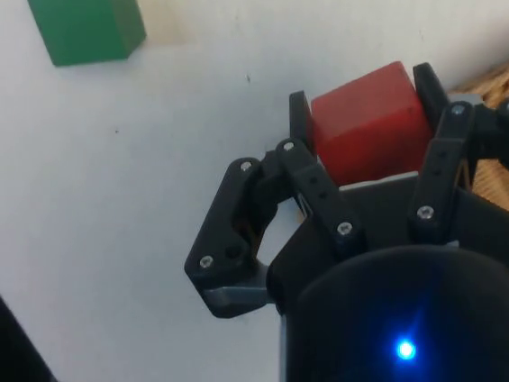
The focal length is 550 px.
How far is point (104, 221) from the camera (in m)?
0.48
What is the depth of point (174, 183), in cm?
45.4
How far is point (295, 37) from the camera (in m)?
0.39
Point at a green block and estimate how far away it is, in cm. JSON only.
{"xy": [86, 13], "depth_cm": 33.1}
